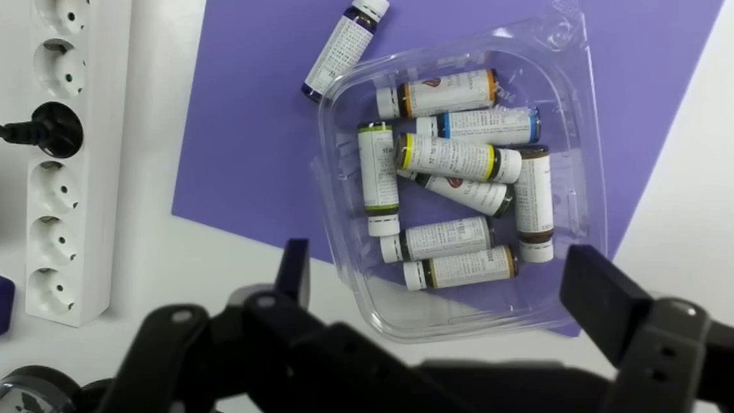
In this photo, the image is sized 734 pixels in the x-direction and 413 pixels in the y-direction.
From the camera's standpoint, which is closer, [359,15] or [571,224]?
[359,15]

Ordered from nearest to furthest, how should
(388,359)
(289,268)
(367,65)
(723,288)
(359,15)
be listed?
(388,359)
(289,268)
(359,15)
(367,65)
(723,288)

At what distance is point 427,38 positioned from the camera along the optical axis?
325 mm

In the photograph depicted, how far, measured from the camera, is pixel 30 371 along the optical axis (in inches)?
16.90

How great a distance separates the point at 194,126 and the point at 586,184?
0.291 metres

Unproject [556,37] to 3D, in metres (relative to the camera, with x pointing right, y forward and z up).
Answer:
(0.125, 0.317, 0.112)

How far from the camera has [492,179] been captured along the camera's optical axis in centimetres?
31.4

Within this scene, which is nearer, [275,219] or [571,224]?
[571,224]

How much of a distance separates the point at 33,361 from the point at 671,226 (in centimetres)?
55.0

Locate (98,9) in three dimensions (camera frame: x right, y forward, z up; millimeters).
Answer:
(-177, 306, 130)

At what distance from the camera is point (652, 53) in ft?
1.033

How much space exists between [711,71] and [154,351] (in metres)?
0.365

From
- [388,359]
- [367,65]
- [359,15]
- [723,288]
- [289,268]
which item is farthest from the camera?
[723,288]

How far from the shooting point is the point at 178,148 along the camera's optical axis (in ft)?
1.196

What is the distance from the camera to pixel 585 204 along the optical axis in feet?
1.115

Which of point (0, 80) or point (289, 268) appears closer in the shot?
point (289, 268)

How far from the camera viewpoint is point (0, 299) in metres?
0.405

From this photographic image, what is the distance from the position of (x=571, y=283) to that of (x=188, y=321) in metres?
0.119

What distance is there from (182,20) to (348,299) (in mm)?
245

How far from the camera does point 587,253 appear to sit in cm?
15.0

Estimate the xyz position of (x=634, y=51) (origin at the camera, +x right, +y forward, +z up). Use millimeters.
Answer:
(174, 315, 101)

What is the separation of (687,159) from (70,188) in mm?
441

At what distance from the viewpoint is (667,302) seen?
122 mm
